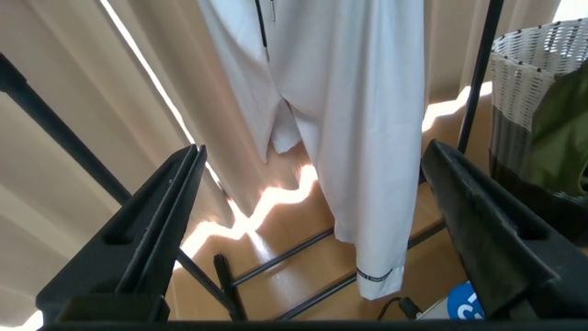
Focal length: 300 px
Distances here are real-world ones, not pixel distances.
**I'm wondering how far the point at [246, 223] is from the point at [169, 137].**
42.2 cm

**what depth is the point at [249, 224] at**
101.9 cm

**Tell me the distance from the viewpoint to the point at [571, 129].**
50.4 cm

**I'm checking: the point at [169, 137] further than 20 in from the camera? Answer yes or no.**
Yes

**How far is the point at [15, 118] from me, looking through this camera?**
57.0 cm

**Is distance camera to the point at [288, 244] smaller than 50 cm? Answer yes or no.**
No

